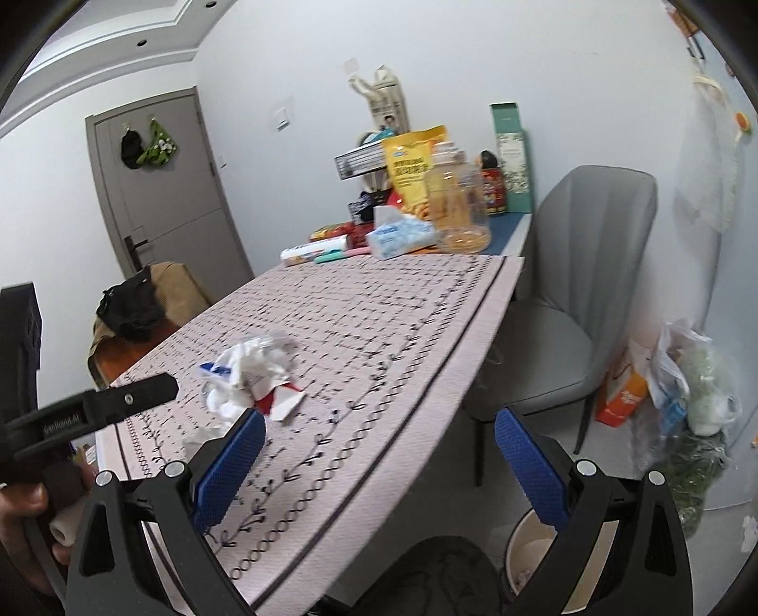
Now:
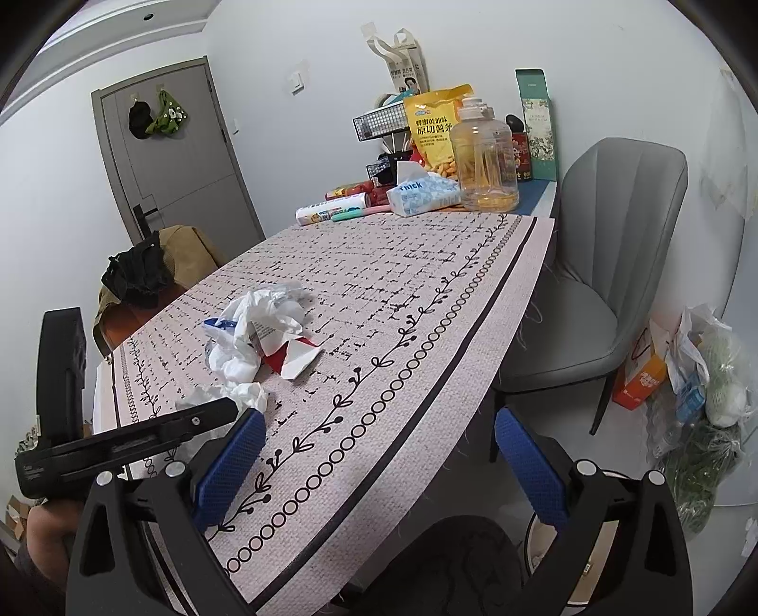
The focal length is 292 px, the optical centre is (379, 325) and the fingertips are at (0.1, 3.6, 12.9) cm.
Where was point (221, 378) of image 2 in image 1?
[218, 418]
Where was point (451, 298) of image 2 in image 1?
[418, 345]
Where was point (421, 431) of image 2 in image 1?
[387, 463]
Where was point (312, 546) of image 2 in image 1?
[300, 556]
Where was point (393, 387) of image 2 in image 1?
[365, 427]
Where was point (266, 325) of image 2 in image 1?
[257, 374]
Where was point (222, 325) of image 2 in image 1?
[218, 371]
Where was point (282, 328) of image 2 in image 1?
[270, 375]
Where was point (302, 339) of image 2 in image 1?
[288, 385]
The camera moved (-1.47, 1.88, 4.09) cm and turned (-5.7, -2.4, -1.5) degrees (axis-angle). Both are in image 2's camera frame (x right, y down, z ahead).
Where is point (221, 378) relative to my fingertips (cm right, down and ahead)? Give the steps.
Same point in image 1: (218, 418)
Lens distortion: too large to triangulate
Estimated depth ≈ 27.4 cm
Right of the camera ≈ -16.8 cm
Down from the camera ≈ 5.7 cm
Offset = (right, down, depth) - fingertips = (-16.8, 5.7, 27.4) - (0.1, 3.6, 12.9) = (-16.9, 2.1, 14.5) cm
Between the fingers? no
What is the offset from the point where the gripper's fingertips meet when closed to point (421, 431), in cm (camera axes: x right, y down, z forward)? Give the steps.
Same point in image 1: (387, 463)
Lens distortion: too large to triangulate
Estimated depth ≈ 18.2 cm
Right of the camera ≈ 2.8 cm
Down from the camera ≈ 7.0 cm
Offset = (right, down, depth) - fingertips = (2.8, 7.0, 18.2) - (0.1, 3.6, 12.9) = (2.7, 3.4, 5.3) cm
Between the fingers? no
